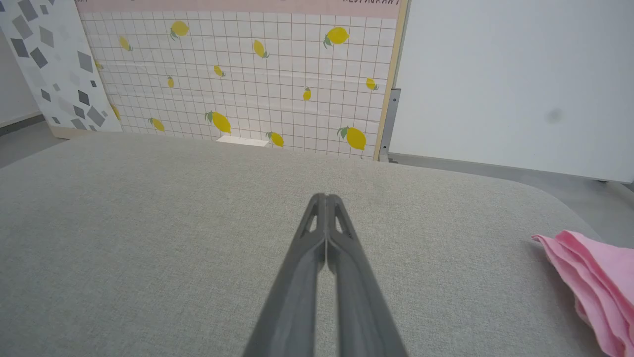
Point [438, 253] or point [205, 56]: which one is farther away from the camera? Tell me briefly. Measured from the camera, the farther of point [438, 253] and point [205, 56] is point [205, 56].
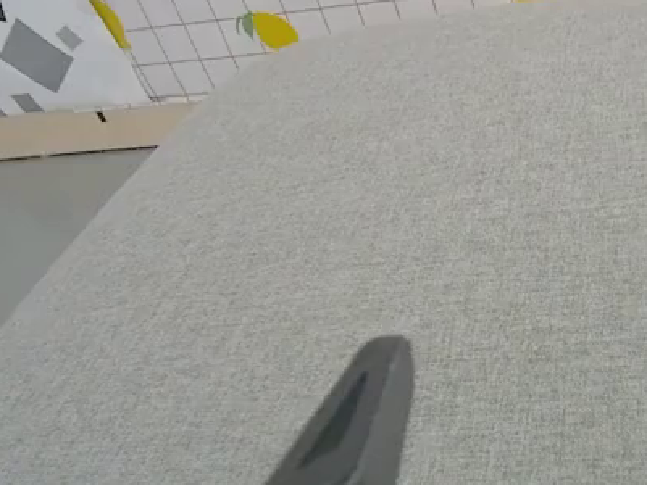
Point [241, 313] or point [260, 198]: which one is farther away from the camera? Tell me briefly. Measured from the camera, the farther of point [241, 313] and point [260, 198] is point [260, 198].
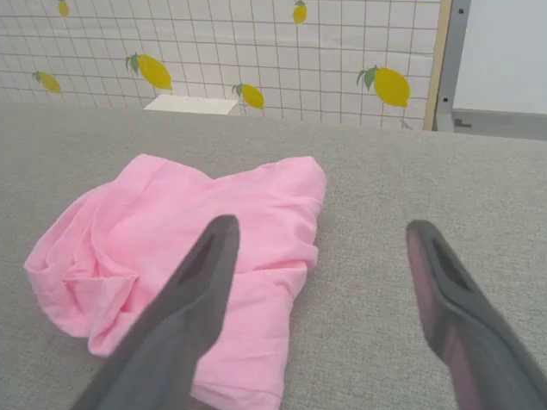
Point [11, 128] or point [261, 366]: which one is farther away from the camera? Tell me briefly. Measured from the camera, the farther of point [11, 128] and point [261, 366] is point [11, 128].
